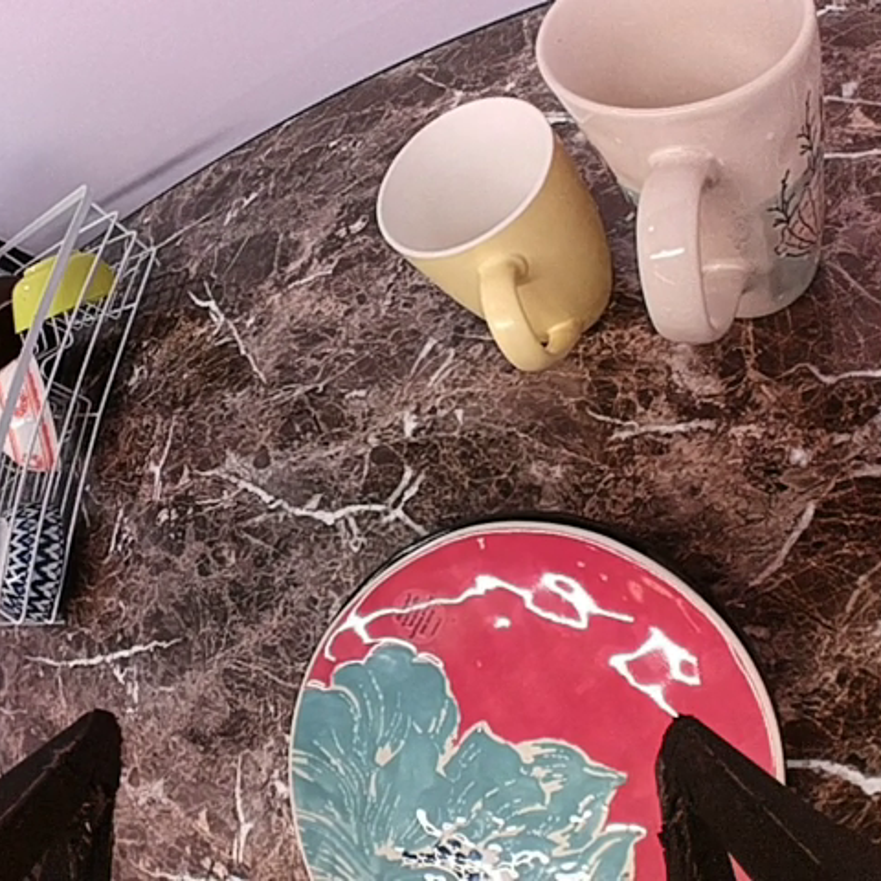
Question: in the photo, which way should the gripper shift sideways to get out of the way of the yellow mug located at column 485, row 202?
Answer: left

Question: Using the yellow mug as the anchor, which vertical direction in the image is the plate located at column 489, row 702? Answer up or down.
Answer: down

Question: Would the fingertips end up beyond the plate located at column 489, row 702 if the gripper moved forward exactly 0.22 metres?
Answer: Yep.

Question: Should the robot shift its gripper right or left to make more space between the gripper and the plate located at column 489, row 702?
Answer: left

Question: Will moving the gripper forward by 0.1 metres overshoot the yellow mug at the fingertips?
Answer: Nope.

